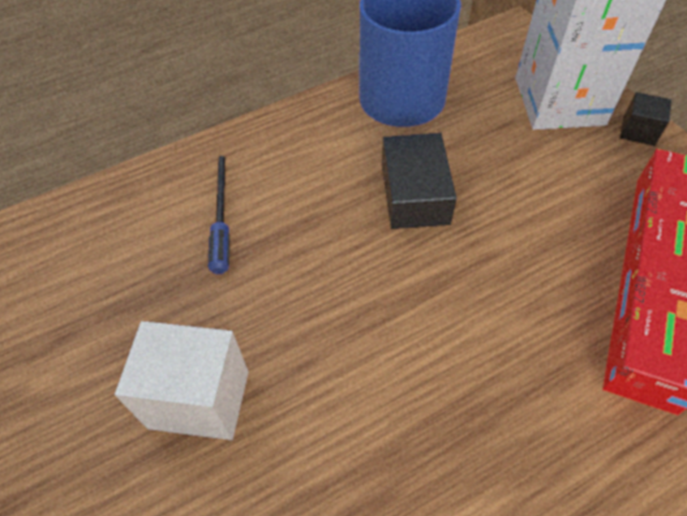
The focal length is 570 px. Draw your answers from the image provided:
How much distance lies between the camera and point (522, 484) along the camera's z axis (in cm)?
35.1

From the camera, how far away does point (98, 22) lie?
217.3 centimetres

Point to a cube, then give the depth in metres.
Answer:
(645, 119), 0.491 metres

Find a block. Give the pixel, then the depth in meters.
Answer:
(184, 379), 0.328 meters

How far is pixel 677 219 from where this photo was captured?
416 mm

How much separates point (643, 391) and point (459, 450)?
0.122 metres

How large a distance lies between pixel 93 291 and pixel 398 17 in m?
0.356

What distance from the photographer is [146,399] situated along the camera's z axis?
323 mm

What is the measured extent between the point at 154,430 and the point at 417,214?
24.7cm

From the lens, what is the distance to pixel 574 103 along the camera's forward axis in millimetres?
502

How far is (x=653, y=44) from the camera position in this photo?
6.592 ft

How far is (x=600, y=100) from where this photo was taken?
0.501 m

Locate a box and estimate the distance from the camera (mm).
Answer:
(417, 181), 447 mm

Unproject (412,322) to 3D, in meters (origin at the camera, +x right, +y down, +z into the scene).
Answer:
(0.050, 0.047, 0.416)

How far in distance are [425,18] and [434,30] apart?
0.079m

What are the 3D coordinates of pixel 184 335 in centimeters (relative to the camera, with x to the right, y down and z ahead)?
(-9.7, 4.7, 34.4)

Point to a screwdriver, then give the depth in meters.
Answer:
[219, 228], 0.448 meters

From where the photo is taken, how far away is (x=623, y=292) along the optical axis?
411 millimetres
